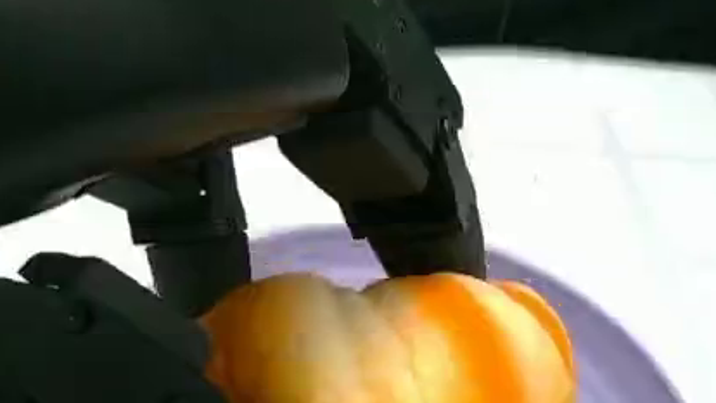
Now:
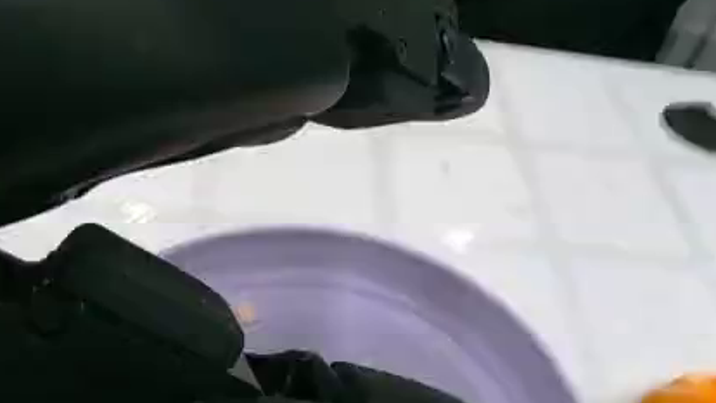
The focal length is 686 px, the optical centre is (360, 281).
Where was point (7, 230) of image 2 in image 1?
[81, 234]
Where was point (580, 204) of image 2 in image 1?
[687, 213]
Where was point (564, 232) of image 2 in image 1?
[670, 241]
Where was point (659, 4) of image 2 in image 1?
out of view
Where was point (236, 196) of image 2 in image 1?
[310, 203]
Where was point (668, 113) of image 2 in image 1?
out of view
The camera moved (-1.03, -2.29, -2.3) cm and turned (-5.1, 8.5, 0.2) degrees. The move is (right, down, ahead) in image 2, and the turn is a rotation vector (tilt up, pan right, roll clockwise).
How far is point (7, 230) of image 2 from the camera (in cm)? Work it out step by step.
Match in image 1: (81, 234)
Lens distortion: small
With the camera's turn undone = (81, 234) rotated by (5.1, -8.5, -0.2) degrees = (-50, 167)
Disparity in y = 167 - 230 = -63 px
Pixels from centre = 167 - 281 = -114 px
Depth = (focal length * move down - pixels from centre * move ahead) / disparity = (686 * (-2.29) - (-114) * (-2.3)) / (-63) = (-1570.94 - 262.2) / (-63) = -1833.14 / (-63) = 29.1 cm
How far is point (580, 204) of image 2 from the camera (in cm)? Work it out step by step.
Match in image 1: (687, 213)
Lens distortion: small
With the camera's turn undone = (687, 213) rotated by (5.1, -8.5, -0.2) degrees = (572, 155)
Disparity in y = 155 - 204 = -49 px
Pixels from centre = 155 - 281 = -126 px
Depth = (focal length * move down - pixels from centre * move ahead) / disparity = (686 * (-2.29) - (-126) * (-2.3)) / (-49) = (-1570.94 - 289.8) / (-49) = -1860.74 / (-49) = 38.0 cm
